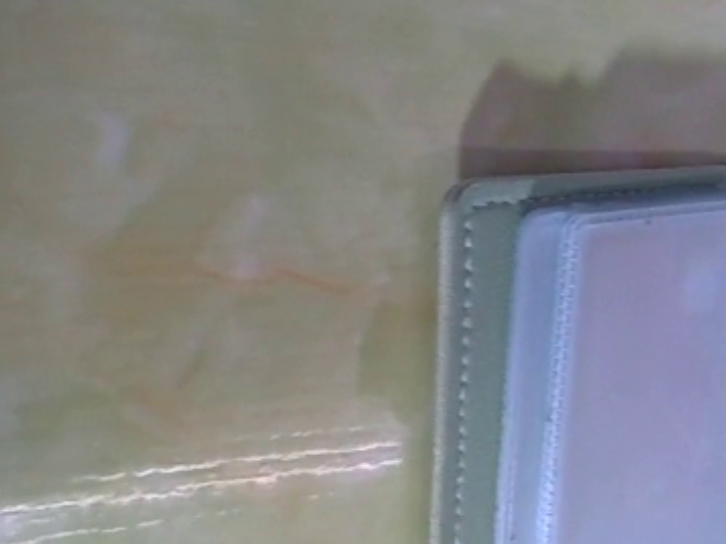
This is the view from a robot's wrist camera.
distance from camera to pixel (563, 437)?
about 0.128 metres
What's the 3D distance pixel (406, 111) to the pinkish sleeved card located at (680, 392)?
about 0.069 metres
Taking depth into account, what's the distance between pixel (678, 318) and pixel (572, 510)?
about 0.037 metres
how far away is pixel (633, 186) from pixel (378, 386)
about 0.054 metres
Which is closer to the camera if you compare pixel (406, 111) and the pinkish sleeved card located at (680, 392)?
pixel (406, 111)
